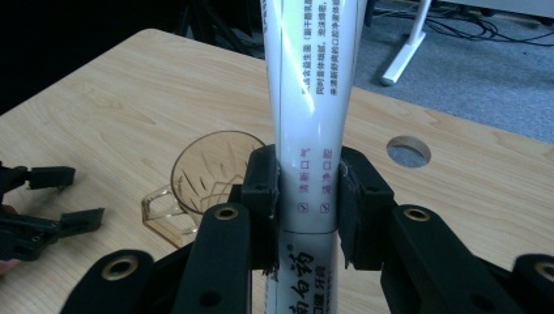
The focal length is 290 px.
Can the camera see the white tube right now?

Yep

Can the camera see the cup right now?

Yep

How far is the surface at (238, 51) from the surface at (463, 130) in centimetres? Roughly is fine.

Measured point to point, the surface at (238, 51) and the surface at (463, 130) are 128 cm apart.

